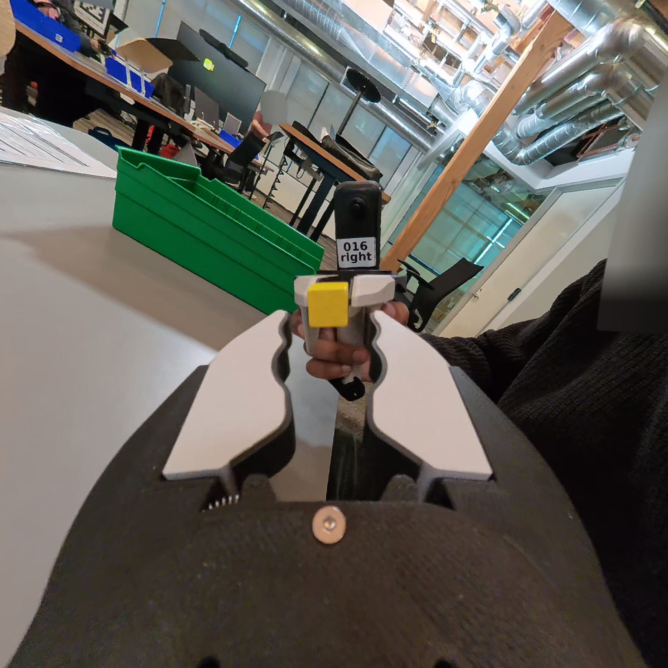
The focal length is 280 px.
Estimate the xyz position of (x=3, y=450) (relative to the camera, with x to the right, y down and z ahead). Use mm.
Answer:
(-172, 60, 146)

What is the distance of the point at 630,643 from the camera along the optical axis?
0.040 metres

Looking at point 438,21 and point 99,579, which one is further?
point 438,21

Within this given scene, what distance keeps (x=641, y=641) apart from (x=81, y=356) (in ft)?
1.267

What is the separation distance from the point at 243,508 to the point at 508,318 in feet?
10.872

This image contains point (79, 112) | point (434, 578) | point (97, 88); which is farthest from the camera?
point (79, 112)

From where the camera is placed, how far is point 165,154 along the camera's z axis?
127.17 inches

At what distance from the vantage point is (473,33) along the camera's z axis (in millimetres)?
3400

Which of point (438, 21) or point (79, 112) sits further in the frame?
point (438, 21)

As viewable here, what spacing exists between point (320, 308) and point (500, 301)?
11.729 ft

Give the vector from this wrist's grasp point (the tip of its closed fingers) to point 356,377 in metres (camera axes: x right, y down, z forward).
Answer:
(0.022, 0.051, 0.122)

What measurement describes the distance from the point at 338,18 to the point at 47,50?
4269mm

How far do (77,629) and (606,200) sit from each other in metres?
3.696

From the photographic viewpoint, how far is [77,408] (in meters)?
0.181

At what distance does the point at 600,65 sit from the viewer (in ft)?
6.094

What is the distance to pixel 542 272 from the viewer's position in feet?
9.001

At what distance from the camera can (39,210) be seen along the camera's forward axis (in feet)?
1.073

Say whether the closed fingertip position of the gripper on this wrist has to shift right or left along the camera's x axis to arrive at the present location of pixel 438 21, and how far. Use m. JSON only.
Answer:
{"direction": "right", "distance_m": 1.275}

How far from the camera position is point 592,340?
0.273m

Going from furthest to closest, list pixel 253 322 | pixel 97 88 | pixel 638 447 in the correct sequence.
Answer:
pixel 97 88, pixel 253 322, pixel 638 447

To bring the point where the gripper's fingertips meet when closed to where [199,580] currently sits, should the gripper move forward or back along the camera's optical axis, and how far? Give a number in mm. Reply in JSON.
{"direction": "back", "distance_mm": 100}

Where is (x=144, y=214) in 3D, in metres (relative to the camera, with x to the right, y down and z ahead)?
(-0.252, -0.159, 0.373)

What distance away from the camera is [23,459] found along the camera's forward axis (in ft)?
0.484

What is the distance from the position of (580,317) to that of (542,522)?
0.321 meters

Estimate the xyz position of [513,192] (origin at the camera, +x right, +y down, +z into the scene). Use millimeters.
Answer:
(2862, -2251, 4472)

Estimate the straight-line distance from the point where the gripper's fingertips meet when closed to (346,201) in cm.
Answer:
16.6

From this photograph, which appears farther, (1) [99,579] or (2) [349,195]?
(2) [349,195]
